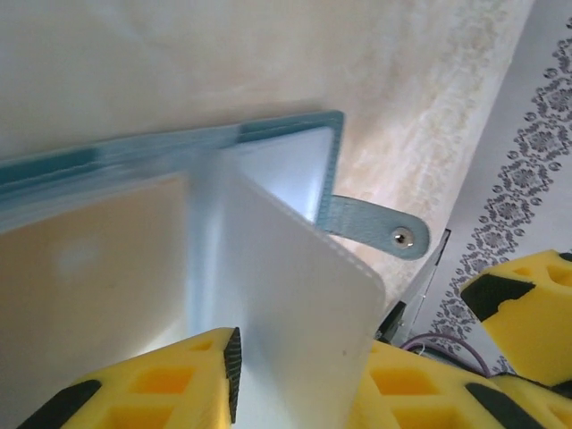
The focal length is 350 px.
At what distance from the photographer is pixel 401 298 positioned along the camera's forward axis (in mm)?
505

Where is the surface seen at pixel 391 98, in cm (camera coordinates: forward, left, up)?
(19.1, -6.1, 6.5)

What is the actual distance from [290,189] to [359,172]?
0.243 feet

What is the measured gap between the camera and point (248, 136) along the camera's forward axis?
112mm

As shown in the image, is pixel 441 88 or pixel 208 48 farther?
pixel 441 88

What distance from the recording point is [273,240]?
0.252 feet

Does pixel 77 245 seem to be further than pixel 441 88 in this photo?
No

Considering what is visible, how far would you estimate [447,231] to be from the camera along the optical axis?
643mm

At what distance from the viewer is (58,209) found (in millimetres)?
73

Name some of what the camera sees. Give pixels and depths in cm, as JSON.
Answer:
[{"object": "orange card", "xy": [89, 269], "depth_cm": 8.5}, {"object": "white page", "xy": [296, 296], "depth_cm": 7.1}]

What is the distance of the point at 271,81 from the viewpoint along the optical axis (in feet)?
0.363

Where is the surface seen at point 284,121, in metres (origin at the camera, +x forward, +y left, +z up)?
(0.124, -0.002, 0.034)

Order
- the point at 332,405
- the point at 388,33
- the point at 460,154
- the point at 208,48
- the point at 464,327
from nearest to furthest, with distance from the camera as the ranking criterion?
the point at 332,405 < the point at 208,48 < the point at 388,33 < the point at 460,154 < the point at 464,327

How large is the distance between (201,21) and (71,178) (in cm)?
4.7

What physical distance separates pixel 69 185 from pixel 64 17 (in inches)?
1.25

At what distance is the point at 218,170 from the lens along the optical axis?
3.98 inches

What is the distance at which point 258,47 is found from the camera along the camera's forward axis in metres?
0.101
